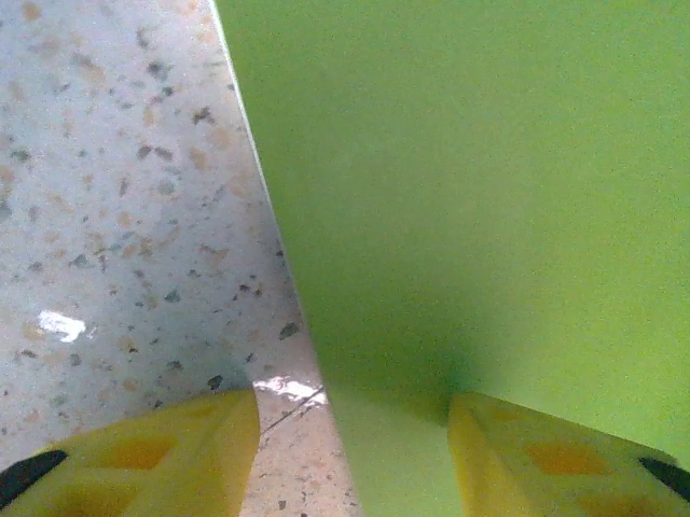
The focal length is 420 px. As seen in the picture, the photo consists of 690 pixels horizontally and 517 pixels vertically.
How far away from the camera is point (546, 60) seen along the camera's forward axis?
3.11 inches

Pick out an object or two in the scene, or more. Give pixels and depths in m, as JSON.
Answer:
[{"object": "green cover", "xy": [464, 194], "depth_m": 0.084}]

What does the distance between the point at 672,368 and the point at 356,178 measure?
0.344 ft

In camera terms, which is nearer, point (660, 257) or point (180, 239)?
point (180, 239)

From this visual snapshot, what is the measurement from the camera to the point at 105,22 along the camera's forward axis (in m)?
0.063

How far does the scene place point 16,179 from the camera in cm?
6.7

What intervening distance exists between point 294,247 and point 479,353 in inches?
2.00

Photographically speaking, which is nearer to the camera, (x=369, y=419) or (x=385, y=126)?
(x=385, y=126)

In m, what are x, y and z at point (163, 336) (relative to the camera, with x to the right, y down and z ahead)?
(-0.035, 0.015, 0.081)

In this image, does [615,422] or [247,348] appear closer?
[247,348]

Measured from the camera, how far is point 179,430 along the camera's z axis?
0.070 m

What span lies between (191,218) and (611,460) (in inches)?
3.07

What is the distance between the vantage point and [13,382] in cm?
7.7

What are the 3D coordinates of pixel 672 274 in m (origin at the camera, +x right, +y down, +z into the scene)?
(0.081, 0.004, 0.103)

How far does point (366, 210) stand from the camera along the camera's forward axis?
8.1 cm

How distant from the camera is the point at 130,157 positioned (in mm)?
69

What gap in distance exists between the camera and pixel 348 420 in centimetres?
9.6

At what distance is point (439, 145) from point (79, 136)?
0.062 m
